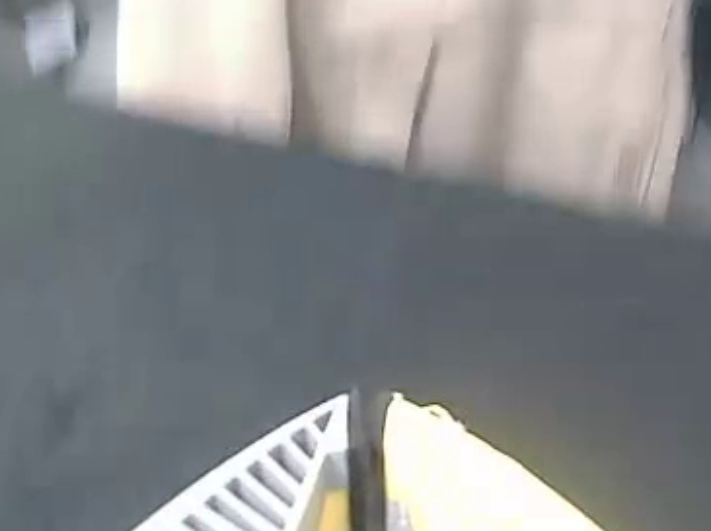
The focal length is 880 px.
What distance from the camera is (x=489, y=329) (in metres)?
0.441

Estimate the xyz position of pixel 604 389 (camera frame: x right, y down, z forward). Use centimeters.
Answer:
(12.0, 6.0, 42.0)

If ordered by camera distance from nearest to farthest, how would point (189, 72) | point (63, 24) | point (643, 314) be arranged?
1. point (643, 314)
2. point (189, 72)
3. point (63, 24)

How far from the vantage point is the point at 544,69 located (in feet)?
2.303

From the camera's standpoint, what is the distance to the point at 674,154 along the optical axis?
70.9 cm

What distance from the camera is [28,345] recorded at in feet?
1.378

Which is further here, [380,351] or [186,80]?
[186,80]

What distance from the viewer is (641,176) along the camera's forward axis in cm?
72.9

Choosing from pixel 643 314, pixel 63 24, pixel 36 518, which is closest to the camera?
pixel 36 518

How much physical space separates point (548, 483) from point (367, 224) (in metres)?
0.173

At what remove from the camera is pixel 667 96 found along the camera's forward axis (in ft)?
2.229

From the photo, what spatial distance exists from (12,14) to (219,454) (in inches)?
57.91

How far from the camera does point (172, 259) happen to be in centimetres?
46.0

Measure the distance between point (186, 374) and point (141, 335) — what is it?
0.105ft

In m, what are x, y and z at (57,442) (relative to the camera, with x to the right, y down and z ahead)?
(-0.126, 0.075, 0.388)

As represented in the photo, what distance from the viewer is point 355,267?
1.520 feet

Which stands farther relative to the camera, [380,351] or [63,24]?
[63,24]

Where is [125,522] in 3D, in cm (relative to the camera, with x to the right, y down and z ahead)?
(-9.2, 10.3, 36.5)

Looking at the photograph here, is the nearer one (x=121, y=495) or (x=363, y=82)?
(x=121, y=495)

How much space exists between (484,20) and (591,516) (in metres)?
0.420

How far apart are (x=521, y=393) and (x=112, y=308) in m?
0.201

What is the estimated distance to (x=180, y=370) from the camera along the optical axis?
0.415 metres

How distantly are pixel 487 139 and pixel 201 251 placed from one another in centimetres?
35.4
